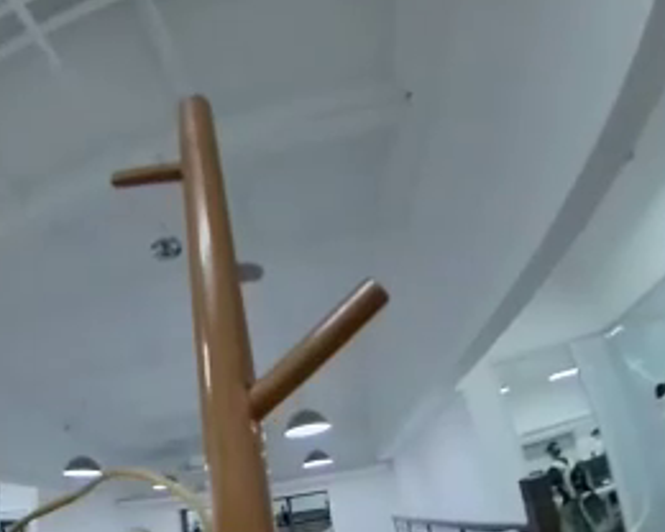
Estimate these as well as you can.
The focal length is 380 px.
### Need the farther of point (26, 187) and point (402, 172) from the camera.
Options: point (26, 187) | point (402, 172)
point (402, 172)

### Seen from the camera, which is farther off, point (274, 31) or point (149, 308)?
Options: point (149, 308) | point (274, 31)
point (149, 308)

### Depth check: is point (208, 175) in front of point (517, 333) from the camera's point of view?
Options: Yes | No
Yes

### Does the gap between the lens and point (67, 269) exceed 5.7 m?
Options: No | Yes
No

